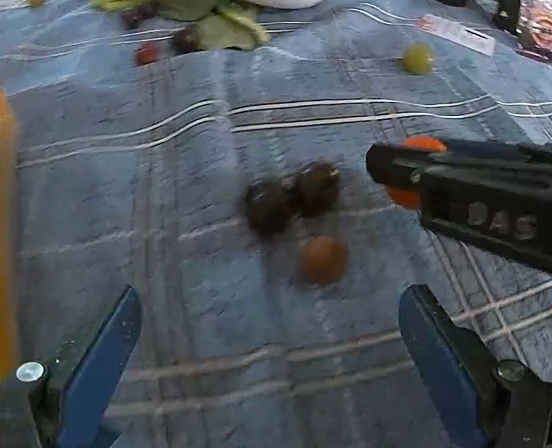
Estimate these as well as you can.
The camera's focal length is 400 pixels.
- Please report the distance between the lens and point 504,62. A rough figure will do. Tell me briefly.
- Approximately 31 centimetres.
- How far is point 299,415 from where the picture was taken? A rough figure will do. Tell me briefly.
- Around 14 centimetres.
- Please compare point 474,53 and point 456,108 and say which is nearer to the camera. Answer in a sentence.
- Point 456,108 is in front.
- Camera-to-point 515,271 range? A rough figure will do. Tell me briefly.
- Approximately 18 centimetres.
- How much distance separates the camera from point 205,396? A rough figure will do. Tell me briefly.
- Maybe 14 centimetres.
- Guess how far point 474,317 is from the lens. A rough figure will do. Tell me briefly.
- Depth: 17 centimetres.
